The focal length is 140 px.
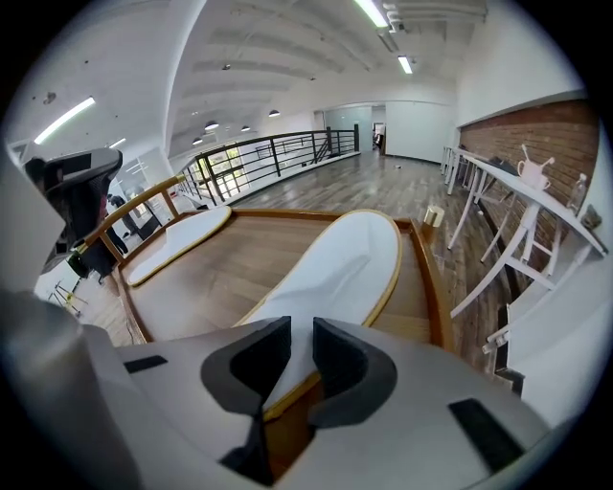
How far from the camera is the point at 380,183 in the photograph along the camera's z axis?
87.86 inches

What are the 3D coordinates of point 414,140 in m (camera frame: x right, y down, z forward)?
(3.792, -3.694, 3.505)

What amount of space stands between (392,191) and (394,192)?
0.050 m

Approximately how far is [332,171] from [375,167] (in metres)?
1.151

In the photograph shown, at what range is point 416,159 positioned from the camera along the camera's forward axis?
154.22 inches

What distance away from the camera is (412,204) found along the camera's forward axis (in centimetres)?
155.4

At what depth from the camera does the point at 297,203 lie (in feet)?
6.543

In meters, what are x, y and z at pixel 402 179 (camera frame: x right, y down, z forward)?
(1.950, -1.347, 2.343)

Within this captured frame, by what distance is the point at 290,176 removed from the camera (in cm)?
324.0

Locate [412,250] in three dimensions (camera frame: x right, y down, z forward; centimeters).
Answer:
(14.5, 0.3, 16.5)

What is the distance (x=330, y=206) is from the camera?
177.1cm

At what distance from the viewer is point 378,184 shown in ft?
7.258

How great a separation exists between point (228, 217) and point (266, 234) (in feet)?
0.438

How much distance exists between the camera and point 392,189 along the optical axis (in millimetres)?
1974

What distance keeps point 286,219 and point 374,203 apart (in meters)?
1.781

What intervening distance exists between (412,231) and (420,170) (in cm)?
430.0

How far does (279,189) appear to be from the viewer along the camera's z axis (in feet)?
8.898

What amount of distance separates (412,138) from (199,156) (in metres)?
6.113
